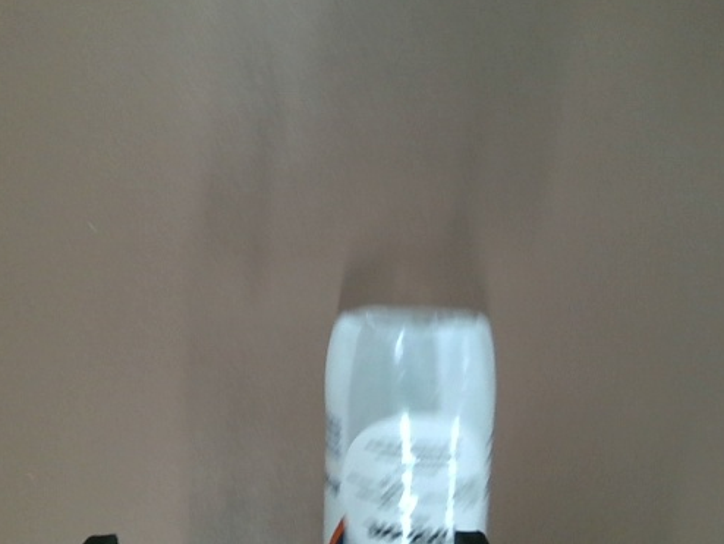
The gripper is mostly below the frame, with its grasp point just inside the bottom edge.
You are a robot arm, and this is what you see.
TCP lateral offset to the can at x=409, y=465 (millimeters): right: 46
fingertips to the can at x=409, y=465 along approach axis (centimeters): 6.5
